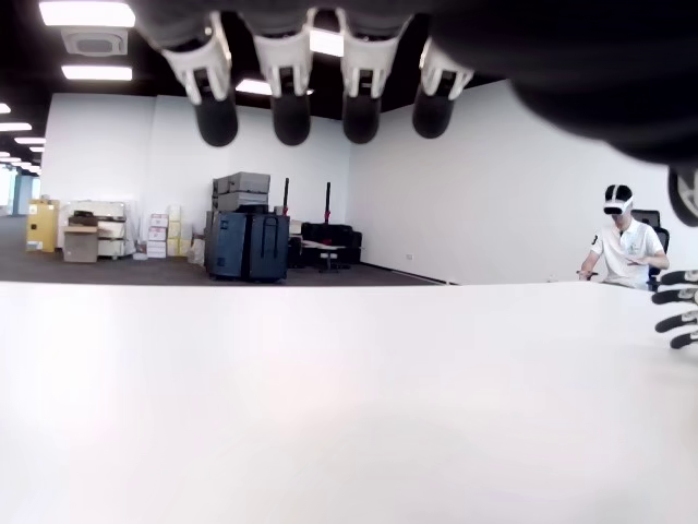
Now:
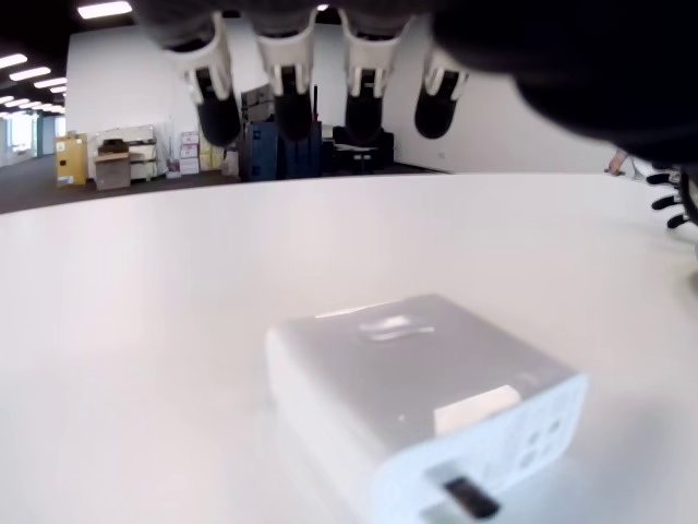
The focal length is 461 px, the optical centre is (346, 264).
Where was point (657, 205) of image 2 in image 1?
[666, 325]
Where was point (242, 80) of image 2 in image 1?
[215, 166]
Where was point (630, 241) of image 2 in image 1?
[641, 377]
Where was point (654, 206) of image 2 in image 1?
[664, 327]
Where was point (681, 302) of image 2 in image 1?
out of view
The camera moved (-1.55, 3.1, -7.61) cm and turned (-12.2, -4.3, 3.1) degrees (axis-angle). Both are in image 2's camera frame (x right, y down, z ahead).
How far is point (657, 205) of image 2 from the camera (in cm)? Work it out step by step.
Same point in image 1: (666, 325)
Lens distortion: too large to triangulate
Estimated depth ≈ 34.5 cm
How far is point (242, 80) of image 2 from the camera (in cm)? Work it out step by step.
Same point in image 1: (215, 166)
Lens distortion: too large to triangulate
Estimated depth ≈ 471.3 cm
